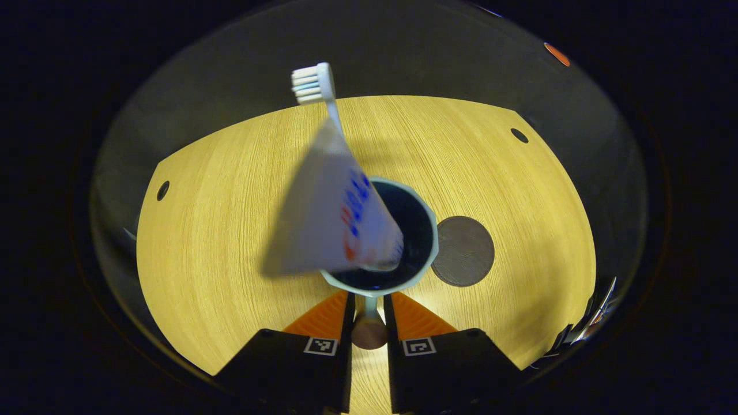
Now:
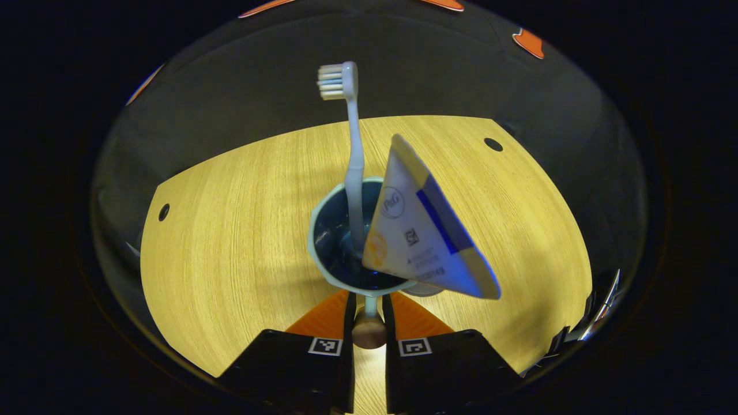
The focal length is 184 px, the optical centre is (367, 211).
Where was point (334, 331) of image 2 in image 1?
on the gripper
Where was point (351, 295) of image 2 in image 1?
on the gripper
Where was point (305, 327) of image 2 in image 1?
on the gripper
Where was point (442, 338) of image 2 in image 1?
on the gripper
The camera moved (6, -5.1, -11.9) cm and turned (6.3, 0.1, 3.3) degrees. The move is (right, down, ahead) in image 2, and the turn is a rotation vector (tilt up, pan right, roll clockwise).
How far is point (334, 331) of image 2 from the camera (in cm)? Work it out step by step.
Match in image 1: it moves with the camera, so can't triangulate
Depth by eye ≈ 7.6 cm
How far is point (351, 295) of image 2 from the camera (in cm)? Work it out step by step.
Match in image 1: it moves with the camera, so can't triangulate
Depth by eye ≈ 11.7 cm
